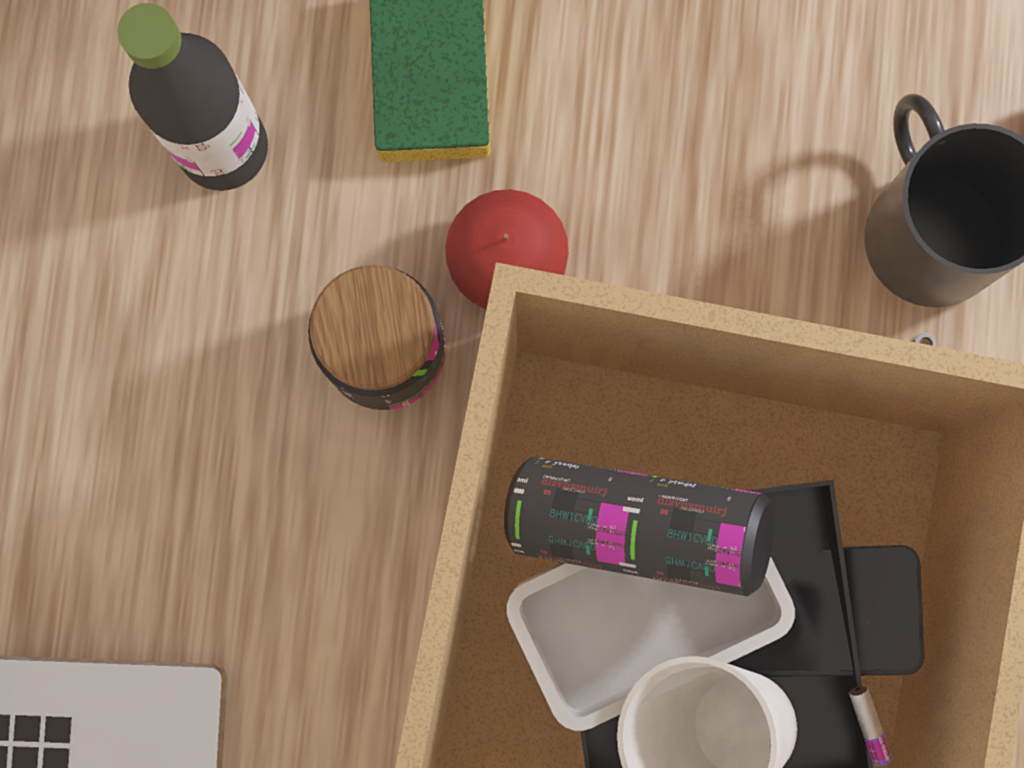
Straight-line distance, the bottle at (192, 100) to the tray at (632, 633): 0.382 meters.
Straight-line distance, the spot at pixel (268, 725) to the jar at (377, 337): 0.260 meters.
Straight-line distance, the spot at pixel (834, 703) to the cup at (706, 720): 0.073 meters.
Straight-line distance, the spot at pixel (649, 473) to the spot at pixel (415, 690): 0.284 meters.
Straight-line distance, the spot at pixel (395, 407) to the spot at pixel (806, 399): 0.256 meters.
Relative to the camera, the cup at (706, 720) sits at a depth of 0.980 meters.
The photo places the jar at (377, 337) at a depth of 1.023 meters.
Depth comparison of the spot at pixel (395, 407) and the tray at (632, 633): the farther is the spot at pixel (395, 407).
